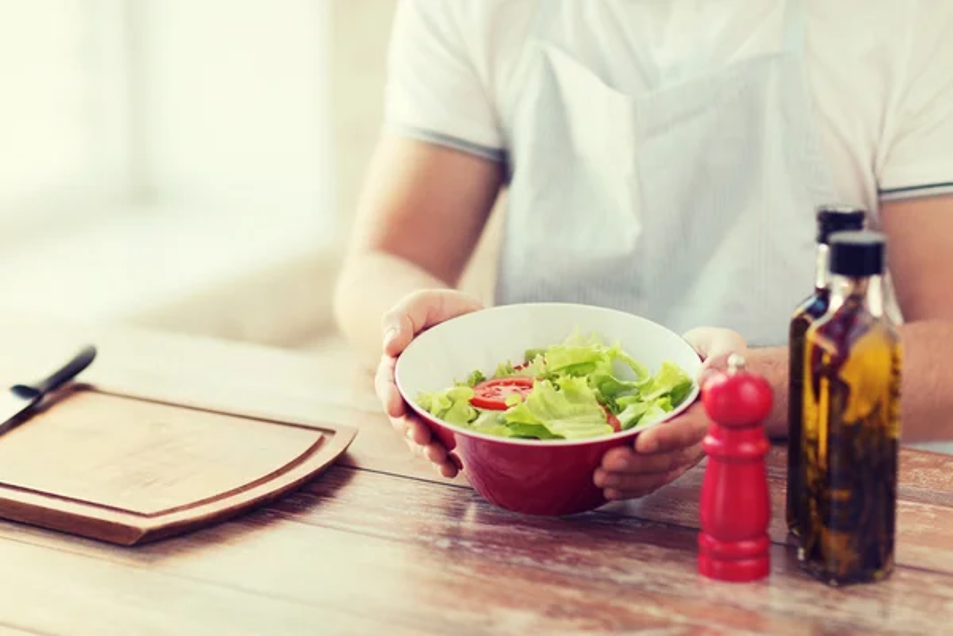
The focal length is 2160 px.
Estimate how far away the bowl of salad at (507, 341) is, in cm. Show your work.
Edge pixels: (397, 385), (699, 387)
True size ≈ 21.6 cm
Apparent size = √((699 - 397)² + (387 - 385)²) = 302 px
Depth = focal length × true size / apparent size = 2160 × 21.6 / 302 = 154.5 cm
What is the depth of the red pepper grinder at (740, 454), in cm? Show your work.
Edge pixels: (736, 355), (730, 581)
True size ≈ 14.8 cm
Apparent size = √((736 - 730)² + (581 - 355)²) = 226 px
Depth = focal length × true size / apparent size = 2160 × 14.8 / 226 = 141.5 cm
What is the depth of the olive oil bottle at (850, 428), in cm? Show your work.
Edge pixels: (857, 232), (846, 584)
True size ≈ 22.3 cm
Apparent size = √((857 - 846)² + (584 - 232)²) = 352 px
Depth = focal length × true size / apparent size = 2160 × 22.3 / 352 = 136.8 cm
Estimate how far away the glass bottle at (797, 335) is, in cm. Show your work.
Edge pixels: (853, 206), (787, 525)
True size ≈ 21.4 cm
Apparent size = √((853 - 787)² + (525 - 206)²) = 326 px
Depth = focal length × true size / apparent size = 2160 × 21.4 / 326 = 141.8 cm
